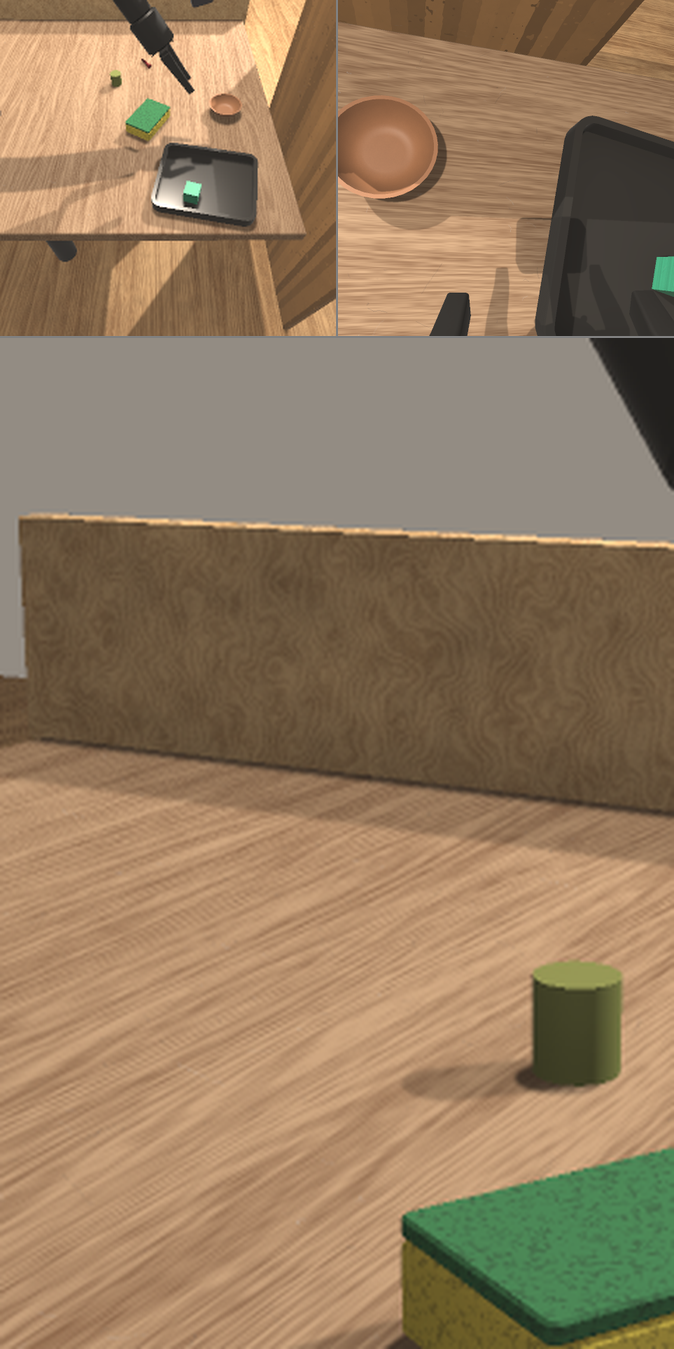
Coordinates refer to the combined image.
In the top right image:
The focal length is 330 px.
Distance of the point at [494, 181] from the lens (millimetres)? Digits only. 292
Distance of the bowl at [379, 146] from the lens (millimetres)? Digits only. 271
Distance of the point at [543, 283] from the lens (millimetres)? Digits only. 274
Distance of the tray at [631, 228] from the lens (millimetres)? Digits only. 311
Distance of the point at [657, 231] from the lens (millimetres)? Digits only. 317
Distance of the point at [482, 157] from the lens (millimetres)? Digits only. 295
